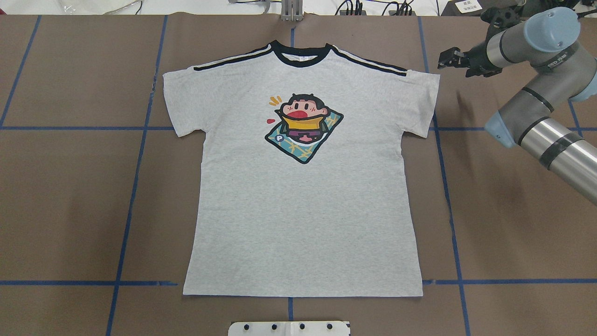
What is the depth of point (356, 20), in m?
1.036
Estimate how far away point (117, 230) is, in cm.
79.3
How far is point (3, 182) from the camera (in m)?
0.830
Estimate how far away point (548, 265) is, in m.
0.783
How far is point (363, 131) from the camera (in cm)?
89.3
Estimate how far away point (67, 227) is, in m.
0.792
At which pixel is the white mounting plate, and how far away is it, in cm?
(262, 328), 70.8 cm
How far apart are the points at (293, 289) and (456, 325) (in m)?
0.373
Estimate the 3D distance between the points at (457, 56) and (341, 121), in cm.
32.5
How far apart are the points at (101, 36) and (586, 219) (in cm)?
144.4
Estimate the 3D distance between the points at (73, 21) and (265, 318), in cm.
106.0
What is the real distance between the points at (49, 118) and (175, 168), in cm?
39.0
